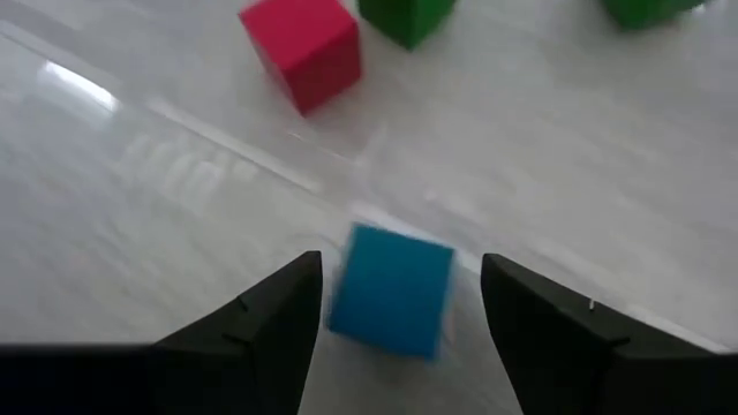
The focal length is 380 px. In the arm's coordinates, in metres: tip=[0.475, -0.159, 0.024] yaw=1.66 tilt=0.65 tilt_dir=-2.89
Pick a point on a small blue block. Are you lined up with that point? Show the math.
Small blue block: pixel (391, 289)
Where the gripper would land if lowered vertically: (405, 272)
Error right in the picture ≈ -0.003 m
Error up in the picture ≈ -0.005 m
Picture right, in the arm's axes = (cos(yaw), sin(yaw)) = (cos(1.66), sin(1.66)) = (-0.089, 0.996)
Picture up, in the arm's axes = (-sin(yaw), cos(yaw)) = (-0.996, -0.089)
Move = error right × picture right + error up × picture up = -0.003 × (-0.089, 0.996) + (-0.005) × (-0.996, -0.089) = (0.005, -0.003) m
Goal = tip + move = (0.475, -0.159) + (0.005, -0.003) = (0.480, -0.162) m
Distance to move = √(0.005² + (-0.003)²) = 0.006 m
Lined up (within 0.02 m)? 0.006 < 0.02, so yes
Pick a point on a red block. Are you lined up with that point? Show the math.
Red block: pixel (302, 50)
Where the gripper would land if lowered vertically: (405, 272)
Error right in the picture ≈ -0.033 m
Error up in the picture ≈ 0.074 m
Picture right, in the arm's axes = (cos(yaw), sin(yaw)) = (cos(1.66), sin(1.66)) = (-0.089, 0.996)
Picture up, in the arm's axes = (-sin(yaw), cos(yaw)) = (-0.996, -0.089)
Move = error right × picture right + error up × picture up = -0.033 × (-0.089, 0.996) + 0.074 × (-0.996, -0.089) = (-0.071, -0.039) m
Goal = tip + move = (0.475, -0.159) + (-0.071, -0.039) = (0.404, -0.198) m
Distance to move = √((-0.071)² + (-0.039)²) = 0.081 m
Lined up (within 0.02 m)? 0.081 ≥ 0.02, so no
